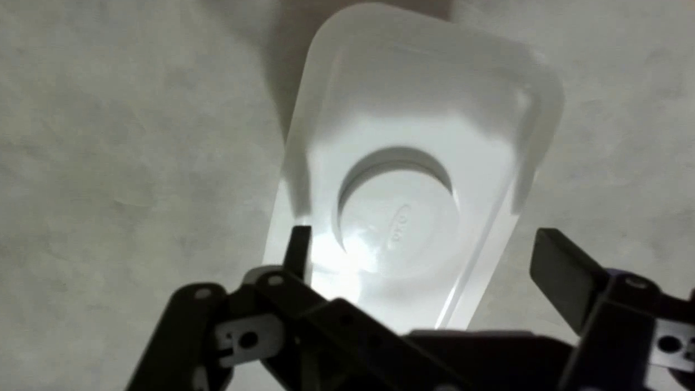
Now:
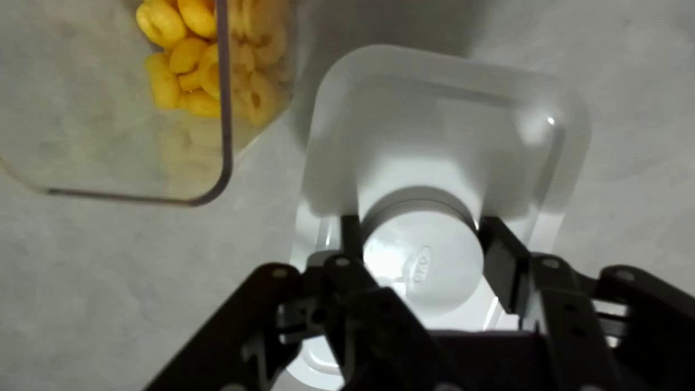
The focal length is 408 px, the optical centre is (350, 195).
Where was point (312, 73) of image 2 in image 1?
hidden
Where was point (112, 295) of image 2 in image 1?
[138, 343]
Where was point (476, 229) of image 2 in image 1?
moved
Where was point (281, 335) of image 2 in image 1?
on the gripper
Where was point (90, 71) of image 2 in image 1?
[213, 160]
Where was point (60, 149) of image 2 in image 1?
[150, 212]
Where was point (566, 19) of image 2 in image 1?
[588, 227]
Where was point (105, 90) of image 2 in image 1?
[219, 178]
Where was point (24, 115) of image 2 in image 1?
[127, 176]
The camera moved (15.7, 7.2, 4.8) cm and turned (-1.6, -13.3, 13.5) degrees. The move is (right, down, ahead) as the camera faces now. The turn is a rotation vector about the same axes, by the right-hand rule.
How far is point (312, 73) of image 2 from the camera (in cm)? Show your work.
Match in image 1: hidden, so can't triangulate
Depth by eye ≈ 29.3 cm
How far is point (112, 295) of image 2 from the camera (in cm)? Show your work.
Match in image 1: (138, 343)
Lens distortion: small
Corrected for the turn = (138, 343) rotated by (1.6, 13.3, -13.5) degrees = (282, 351)
Shift in x = 282 − 112 = 170 px
Pixels from centre = 282 − 350 = -68 px
Depth = (focal length × move right − pixels from centre × move ahead) ÷ shift = (408 × 15.7 − (-68) × 4.8) ÷ 170 = (6405.6 − (-326.4)) ÷ 170 = 6732 ÷ 170 = 39.6 cm
